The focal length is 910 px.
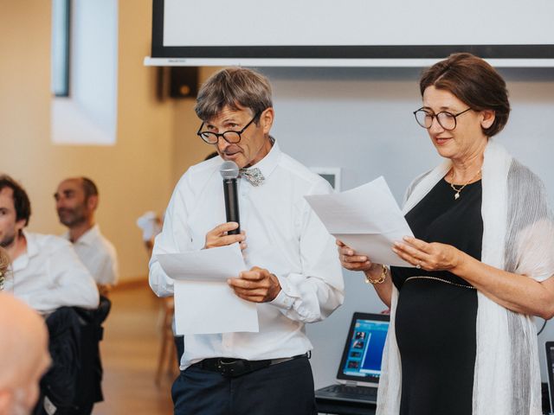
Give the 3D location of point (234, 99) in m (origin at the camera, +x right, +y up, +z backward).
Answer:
(-0.12, 0.31, -2.64)

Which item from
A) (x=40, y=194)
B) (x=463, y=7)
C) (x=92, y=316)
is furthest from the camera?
(x=40, y=194)

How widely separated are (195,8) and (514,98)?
1415 mm

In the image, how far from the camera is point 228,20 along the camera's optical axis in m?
3.89

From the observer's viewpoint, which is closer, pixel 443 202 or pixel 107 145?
pixel 443 202

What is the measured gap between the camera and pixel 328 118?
3898mm

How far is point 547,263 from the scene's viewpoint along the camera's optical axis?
2451 millimetres

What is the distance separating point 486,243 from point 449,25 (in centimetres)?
139

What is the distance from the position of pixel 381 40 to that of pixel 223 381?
1680mm

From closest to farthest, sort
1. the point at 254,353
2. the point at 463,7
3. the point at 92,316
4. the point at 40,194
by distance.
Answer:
1. the point at 254,353
2. the point at 463,7
3. the point at 92,316
4. the point at 40,194

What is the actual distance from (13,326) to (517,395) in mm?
1651

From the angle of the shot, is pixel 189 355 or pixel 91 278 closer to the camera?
pixel 189 355

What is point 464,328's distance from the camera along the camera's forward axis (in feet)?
8.29

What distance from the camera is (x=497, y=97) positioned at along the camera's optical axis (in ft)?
8.32

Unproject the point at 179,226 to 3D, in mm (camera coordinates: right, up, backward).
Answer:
(-302, -60, -2811)

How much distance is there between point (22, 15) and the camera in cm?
979

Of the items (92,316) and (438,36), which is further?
(92,316)

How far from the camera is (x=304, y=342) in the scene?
8.91 ft

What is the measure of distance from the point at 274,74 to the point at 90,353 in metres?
1.68

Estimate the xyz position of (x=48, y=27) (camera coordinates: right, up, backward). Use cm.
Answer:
(-262, 207, -1038)

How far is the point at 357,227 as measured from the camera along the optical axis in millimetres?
2410

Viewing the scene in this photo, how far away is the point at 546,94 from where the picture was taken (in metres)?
3.60

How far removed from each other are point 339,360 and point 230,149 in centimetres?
153
